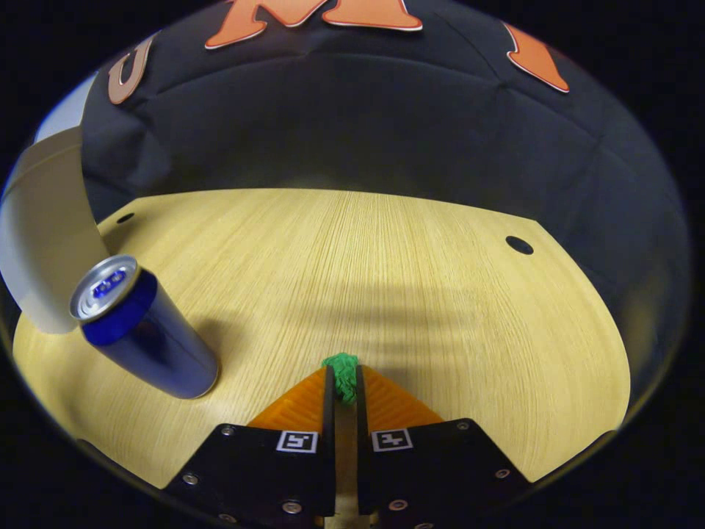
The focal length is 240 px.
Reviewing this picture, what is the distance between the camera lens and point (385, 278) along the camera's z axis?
8.98 inches

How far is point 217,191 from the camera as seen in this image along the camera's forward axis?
0.41 meters

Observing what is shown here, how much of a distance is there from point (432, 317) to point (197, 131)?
0.50m

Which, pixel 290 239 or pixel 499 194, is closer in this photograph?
pixel 290 239

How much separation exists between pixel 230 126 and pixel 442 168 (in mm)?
371

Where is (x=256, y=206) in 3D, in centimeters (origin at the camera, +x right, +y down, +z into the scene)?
(-15.3, -10.7, 34.8)

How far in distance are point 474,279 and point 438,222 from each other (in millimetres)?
134

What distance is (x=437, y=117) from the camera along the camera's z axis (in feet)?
0.90

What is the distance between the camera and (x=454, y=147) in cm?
31.0

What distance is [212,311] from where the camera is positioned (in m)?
0.18

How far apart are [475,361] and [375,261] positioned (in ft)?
0.49

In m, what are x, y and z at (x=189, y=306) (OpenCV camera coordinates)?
(-0.152, 0.044, 0.180)

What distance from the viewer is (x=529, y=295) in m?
0.22

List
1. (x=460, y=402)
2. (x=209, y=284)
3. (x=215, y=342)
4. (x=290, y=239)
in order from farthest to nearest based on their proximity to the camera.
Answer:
(x=290, y=239)
(x=209, y=284)
(x=215, y=342)
(x=460, y=402)

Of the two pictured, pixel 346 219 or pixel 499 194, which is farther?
pixel 499 194

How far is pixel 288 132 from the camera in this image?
1.040ft

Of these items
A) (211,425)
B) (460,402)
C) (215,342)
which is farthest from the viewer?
(215,342)

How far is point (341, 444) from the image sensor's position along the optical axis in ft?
0.33

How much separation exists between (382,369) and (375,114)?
0.36 metres

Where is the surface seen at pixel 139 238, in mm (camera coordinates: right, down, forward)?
(-358, -55, 274)

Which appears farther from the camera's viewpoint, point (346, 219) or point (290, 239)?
point (346, 219)

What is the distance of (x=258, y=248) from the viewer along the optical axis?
0.26m

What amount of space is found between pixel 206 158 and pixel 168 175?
0.13 meters
